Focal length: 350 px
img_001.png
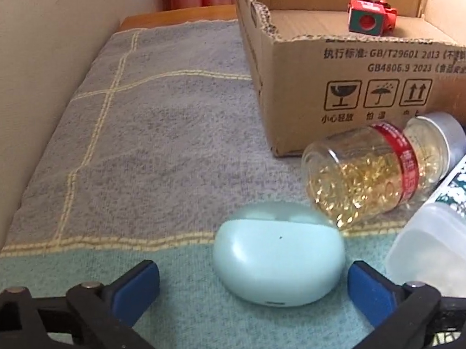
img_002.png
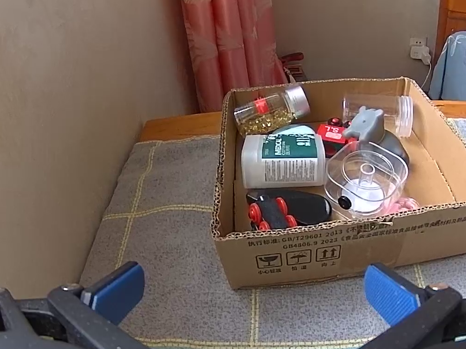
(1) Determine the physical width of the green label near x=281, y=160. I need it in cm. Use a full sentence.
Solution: Edge to edge, the green label near x=281, y=160 spans 5.4 cm.
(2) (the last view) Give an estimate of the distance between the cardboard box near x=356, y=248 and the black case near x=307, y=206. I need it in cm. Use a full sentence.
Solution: The cardboard box near x=356, y=248 and the black case near x=307, y=206 sit about 7.7 cm from each other.
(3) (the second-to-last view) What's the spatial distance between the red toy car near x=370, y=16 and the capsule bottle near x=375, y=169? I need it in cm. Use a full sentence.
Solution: The straight-line distance between the red toy car near x=370, y=16 and the capsule bottle near x=375, y=169 is 23.0 cm.
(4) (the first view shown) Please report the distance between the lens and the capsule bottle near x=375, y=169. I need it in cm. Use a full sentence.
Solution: The capsule bottle near x=375, y=169 has a depth from the camera of 15.1 cm.
